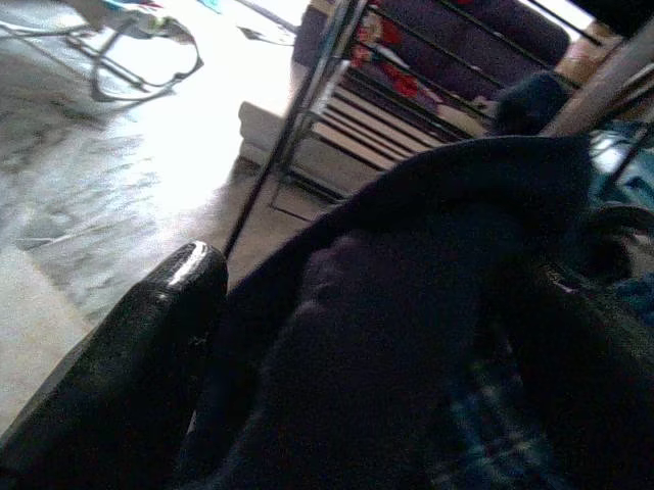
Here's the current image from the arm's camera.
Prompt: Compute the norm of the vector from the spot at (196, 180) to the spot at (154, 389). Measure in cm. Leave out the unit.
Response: 125.1

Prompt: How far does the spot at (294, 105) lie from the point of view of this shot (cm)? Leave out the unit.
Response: 67.3

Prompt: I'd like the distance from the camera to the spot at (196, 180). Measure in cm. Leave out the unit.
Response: 124.1

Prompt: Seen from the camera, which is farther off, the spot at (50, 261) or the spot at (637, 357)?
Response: spot at (50, 261)

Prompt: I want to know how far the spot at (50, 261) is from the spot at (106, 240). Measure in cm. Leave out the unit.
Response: 12.4

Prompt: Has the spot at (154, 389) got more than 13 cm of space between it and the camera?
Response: no

